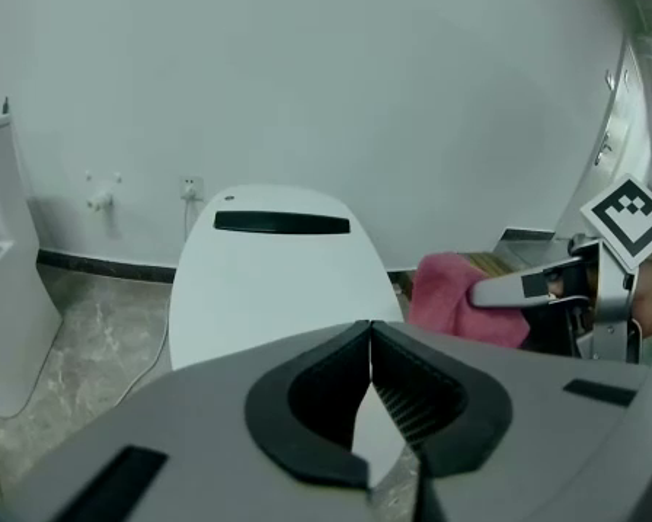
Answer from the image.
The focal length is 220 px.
Measured from the camera, the lid at x=281, y=282 is 383 mm away.
The camera sees the cloth at x=460, y=298 at a depth of 189 mm.
Pixel x=383, y=314 lies at roughly 381 mm from the camera.
The distance between the lens and pixel x=383, y=151 is 686 mm.
The vector from the lid at x=281, y=282 to the cloth at x=460, y=298 has a length of 281 mm.
The scene depth at pixel x=398, y=247 is 984 mm.
In the depth comparison of pixel x=187, y=130 and pixel x=459, y=181, the closer one is pixel x=187, y=130.
The z-distance from the camera to pixel x=526, y=173 is 833 mm.
